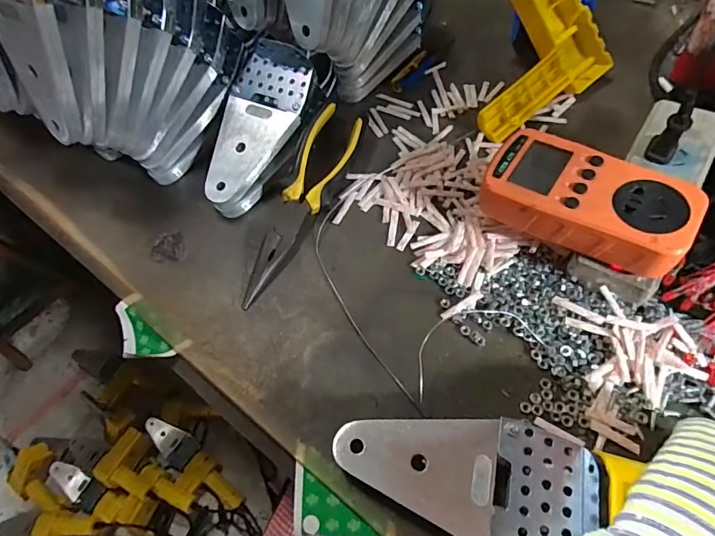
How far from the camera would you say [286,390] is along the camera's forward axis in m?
0.290

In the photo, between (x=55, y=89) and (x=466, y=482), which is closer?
(x=466, y=482)

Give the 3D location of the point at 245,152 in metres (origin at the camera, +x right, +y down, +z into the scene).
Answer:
(-0.092, -0.095, 0.351)

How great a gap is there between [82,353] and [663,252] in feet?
4.196

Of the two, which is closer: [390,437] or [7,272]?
[390,437]

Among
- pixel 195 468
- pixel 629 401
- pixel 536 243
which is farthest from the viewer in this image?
pixel 195 468

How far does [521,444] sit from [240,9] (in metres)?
0.389

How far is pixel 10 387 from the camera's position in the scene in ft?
3.634

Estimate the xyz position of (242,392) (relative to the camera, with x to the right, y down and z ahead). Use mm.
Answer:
(-78, 85, 290)

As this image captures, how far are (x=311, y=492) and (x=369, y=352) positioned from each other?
9.4 centimetres

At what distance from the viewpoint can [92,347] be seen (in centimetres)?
113.8

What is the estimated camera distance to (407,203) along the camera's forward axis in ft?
1.153

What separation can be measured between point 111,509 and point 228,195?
35.90 inches

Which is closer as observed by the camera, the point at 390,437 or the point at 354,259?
the point at 390,437

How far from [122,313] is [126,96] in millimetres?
161

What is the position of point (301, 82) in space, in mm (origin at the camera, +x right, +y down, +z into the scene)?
(-46, -154, 353)

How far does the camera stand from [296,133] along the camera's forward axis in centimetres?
35.7

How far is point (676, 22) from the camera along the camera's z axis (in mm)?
431

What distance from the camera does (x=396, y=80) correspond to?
420mm

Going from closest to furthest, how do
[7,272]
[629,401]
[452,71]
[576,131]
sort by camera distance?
[629,401]
[576,131]
[452,71]
[7,272]

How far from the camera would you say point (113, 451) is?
0.920 metres

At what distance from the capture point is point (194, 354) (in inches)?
12.00

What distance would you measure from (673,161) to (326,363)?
0.295m
